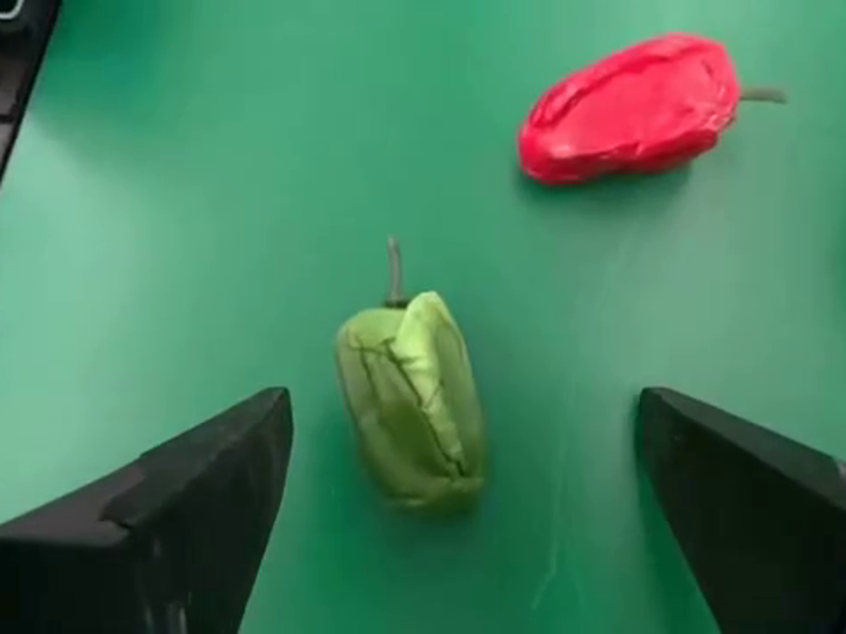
Operator: If this photo were placed immediately to the left of another photo, would the red pepper @ (631, 108) be closer to the join than to this photo's outer edge?
Robot: Yes
Operator: To make space for a caption beside the red pepper @ (631, 108), away from the small green pepper @ (413, 400), should the image be padded on the left or right edge?
Robot: Right
